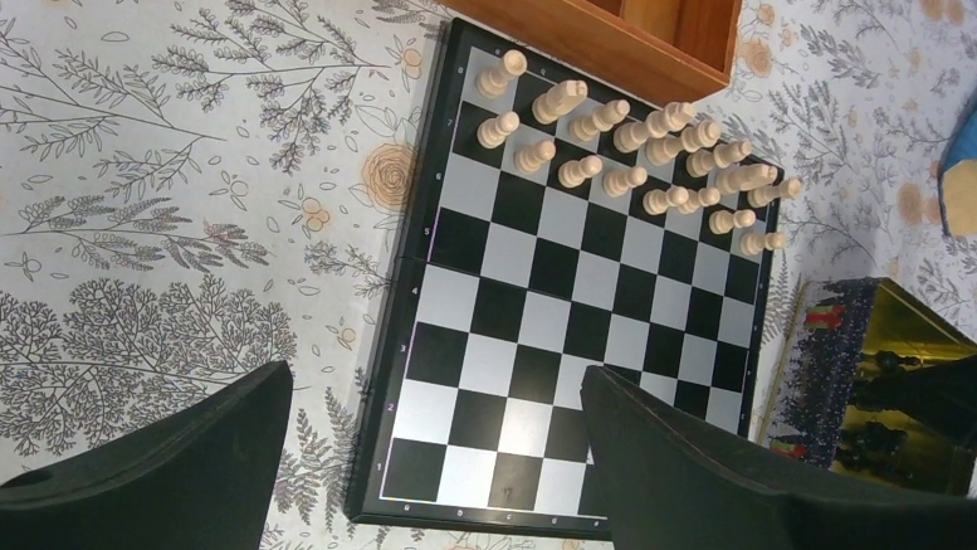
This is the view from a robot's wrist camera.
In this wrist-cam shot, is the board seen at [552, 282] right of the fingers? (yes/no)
Yes
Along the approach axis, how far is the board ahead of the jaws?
13.9 cm
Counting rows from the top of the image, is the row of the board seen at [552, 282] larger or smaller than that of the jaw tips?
Smaller
